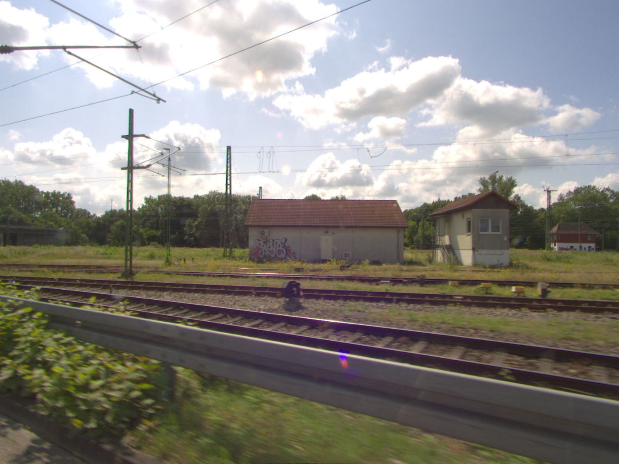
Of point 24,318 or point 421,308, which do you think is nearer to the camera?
point 24,318

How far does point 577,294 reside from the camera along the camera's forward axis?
45.4 feet

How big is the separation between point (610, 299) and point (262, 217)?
29.4 metres

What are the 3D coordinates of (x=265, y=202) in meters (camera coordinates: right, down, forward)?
(-4.78, -3.02, 41.03)

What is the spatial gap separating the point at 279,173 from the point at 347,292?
10.5m

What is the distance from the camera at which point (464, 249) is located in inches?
1322

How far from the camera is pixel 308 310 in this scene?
33.4ft

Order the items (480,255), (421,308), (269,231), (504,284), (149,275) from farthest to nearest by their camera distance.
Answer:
(269,231) > (480,255) > (149,275) > (504,284) > (421,308)

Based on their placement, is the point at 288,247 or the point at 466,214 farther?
the point at 288,247

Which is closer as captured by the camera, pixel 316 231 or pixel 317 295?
pixel 317 295

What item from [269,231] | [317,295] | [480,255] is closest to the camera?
[317,295]

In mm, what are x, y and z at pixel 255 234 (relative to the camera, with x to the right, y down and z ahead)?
(-5280, 221, 37119)

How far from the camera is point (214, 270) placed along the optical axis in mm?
24954

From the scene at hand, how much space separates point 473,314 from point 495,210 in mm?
24840

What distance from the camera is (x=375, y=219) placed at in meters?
37.8

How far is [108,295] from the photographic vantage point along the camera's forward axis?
12.2m

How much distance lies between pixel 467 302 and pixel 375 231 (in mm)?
25064

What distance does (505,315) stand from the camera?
8.82m

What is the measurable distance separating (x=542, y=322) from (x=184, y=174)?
20066 mm

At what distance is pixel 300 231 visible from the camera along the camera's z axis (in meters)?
37.2

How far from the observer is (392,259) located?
3715 centimetres

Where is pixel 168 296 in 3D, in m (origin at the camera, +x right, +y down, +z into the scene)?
(-4.84, 2.12, 12.97)

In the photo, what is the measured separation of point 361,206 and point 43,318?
37636 millimetres
